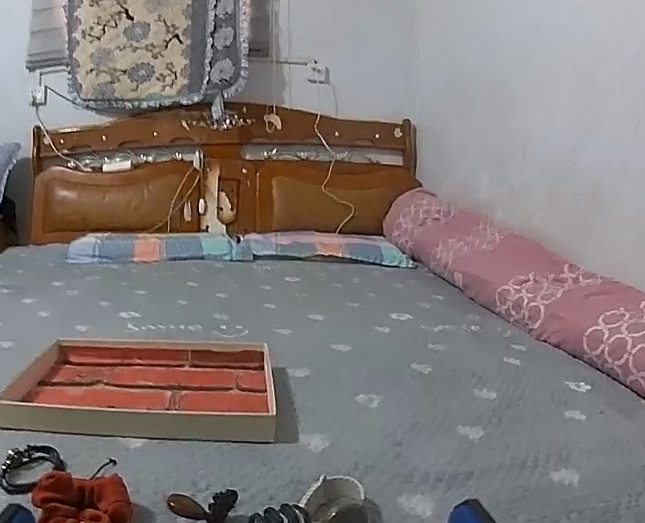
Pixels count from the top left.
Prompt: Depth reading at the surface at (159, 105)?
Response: 2.12 m

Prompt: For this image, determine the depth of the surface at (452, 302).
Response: 1.34 m

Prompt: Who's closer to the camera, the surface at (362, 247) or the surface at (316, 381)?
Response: the surface at (316, 381)

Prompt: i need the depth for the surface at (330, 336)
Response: 0.92 m

